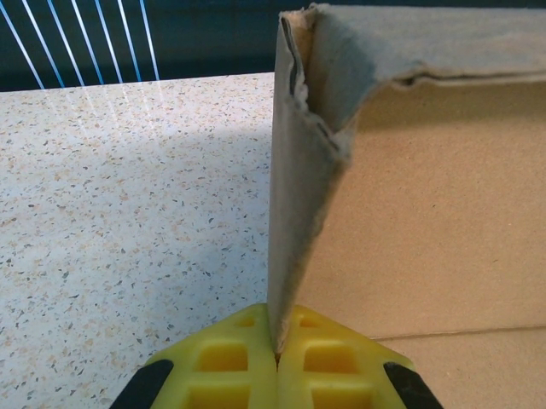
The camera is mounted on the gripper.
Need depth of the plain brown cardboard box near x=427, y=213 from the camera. 11.7 centimeters
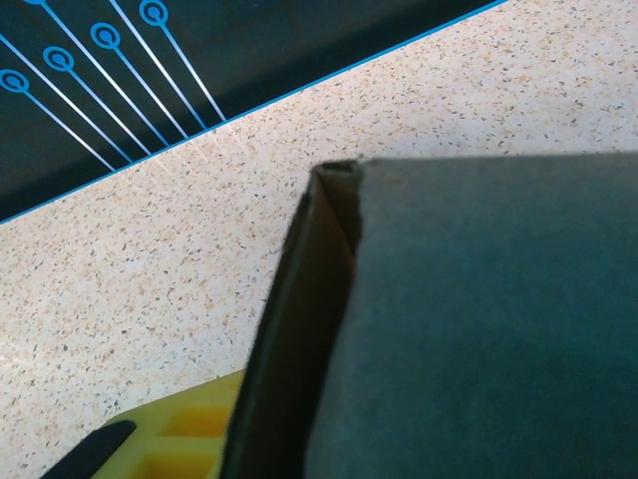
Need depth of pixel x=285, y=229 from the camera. 24.6 centimeters
